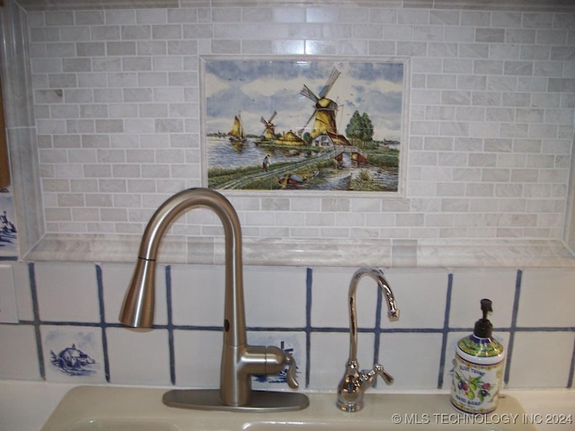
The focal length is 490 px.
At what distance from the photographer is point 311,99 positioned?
0.97 m

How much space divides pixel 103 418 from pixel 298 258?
496 millimetres

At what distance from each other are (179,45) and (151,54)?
0.06 meters

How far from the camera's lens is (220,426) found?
0.93 metres

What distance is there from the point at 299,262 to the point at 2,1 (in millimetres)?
761

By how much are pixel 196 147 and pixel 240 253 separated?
0.24m

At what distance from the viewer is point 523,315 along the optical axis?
1013mm

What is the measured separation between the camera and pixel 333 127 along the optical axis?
0.97m

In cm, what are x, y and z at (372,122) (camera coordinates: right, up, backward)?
(17, 19, -97)

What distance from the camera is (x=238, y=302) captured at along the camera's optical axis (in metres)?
0.92

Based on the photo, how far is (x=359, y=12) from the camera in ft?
3.08

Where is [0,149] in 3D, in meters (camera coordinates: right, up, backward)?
(-0.56, 0.13, -0.95)

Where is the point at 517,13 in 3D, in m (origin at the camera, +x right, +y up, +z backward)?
(0.45, 0.39, -0.95)

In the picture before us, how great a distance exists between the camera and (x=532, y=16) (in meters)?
0.95

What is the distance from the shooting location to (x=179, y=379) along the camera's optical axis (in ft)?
3.43

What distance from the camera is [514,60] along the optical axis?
96cm

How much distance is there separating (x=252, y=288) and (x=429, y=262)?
37cm

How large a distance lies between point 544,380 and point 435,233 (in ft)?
1.31
